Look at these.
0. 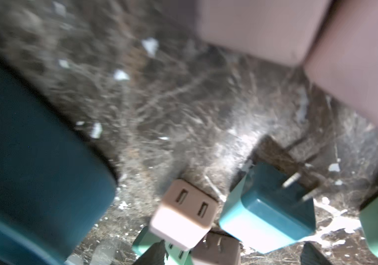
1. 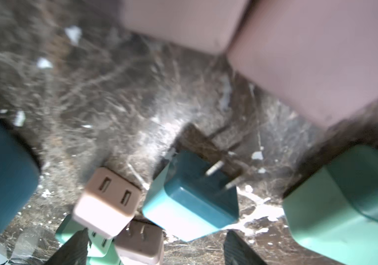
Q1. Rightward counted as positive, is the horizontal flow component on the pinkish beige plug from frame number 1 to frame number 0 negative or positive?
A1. Positive.

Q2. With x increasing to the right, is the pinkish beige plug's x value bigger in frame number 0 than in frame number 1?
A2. Yes.

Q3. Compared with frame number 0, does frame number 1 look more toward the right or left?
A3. Right.

